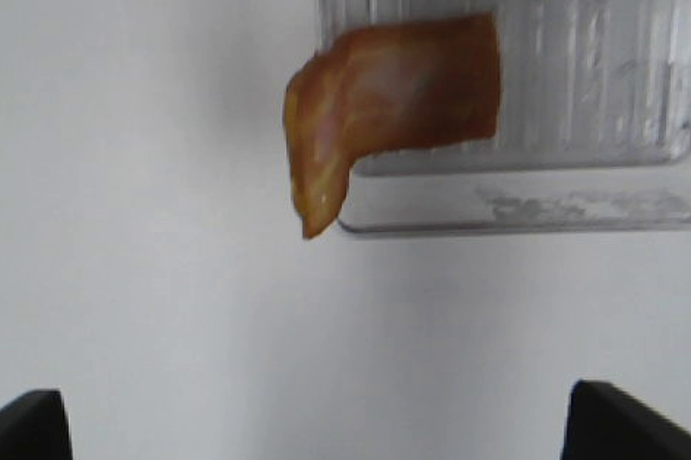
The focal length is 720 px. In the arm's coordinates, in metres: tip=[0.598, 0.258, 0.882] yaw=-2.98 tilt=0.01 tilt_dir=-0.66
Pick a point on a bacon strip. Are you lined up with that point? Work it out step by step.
Bacon strip: at (408, 85)
Spot straight below the gripper: (311, 190)
Offset right in the image ≈ 0.032 m
Offset up in the image ≈ 0.039 m
Image right, in the arm's axes = (cos(yaw), sin(yaw)) = (cos(-2.98), sin(-2.98)) = (-0.987, -0.161)
Image up, in the arm's axes = (-sin(yaw), cos(yaw)) = (0.161, -0.987)
Move = offset right × image right + offset up × image up = 0.032 × (-0.987, -0.161) + 0.039 × (0.161, -0.987) = (-0.025, -0.044) m
New position = tip + move = (0.598, 0.258) + (-0.025, -0.044) = (0.573, 0.214) m
Length of the move = √((-0.025)² + (-0.044)²) = 0.051 m
Lined up (within 0.02 m)? 0.051 ≥ 0.02, so no
